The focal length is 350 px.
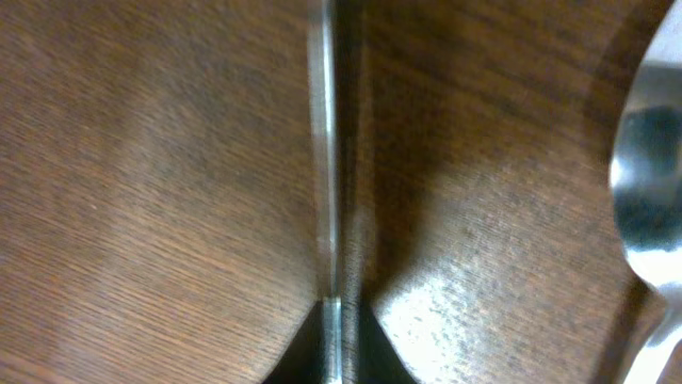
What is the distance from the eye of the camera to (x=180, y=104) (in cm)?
8.5

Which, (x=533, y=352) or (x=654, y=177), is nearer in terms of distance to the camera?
(x=654, y=177)

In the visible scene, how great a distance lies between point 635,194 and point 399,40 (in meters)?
0.061

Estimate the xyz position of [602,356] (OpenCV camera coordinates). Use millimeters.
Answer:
(74, 47, 96)

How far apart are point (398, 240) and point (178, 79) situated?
0.068 metres

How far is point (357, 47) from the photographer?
0.242 ft

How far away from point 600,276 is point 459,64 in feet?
0.219

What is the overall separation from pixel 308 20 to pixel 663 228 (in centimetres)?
8.9

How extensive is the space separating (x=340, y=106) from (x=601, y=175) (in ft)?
0.206

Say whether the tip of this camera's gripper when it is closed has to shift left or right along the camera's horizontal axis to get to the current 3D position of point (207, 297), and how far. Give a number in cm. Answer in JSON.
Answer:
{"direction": "left", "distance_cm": 4.0}

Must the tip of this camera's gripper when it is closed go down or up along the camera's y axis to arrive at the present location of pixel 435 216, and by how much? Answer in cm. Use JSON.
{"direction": "up", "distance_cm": 2.9}

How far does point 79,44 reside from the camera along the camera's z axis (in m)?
0.083

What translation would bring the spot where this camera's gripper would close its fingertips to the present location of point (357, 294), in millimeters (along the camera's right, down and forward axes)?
(6, -6, 2)

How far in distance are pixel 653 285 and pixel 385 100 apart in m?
0.077

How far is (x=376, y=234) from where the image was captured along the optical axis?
0.090 metres

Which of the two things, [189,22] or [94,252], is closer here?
[189,22]

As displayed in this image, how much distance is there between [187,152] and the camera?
90 millimetres

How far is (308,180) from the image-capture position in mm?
89

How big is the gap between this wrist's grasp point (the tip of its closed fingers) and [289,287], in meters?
0.017

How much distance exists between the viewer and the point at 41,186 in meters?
0.099

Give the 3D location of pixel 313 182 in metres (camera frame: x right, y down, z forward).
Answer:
(-0.006, -0.002, 0.089)

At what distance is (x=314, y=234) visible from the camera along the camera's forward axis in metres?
0.093

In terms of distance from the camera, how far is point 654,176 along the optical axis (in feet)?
0.235

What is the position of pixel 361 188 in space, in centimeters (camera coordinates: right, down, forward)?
(0.6, -0.1, 8.5)

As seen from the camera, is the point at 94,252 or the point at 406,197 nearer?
the point at 406,197
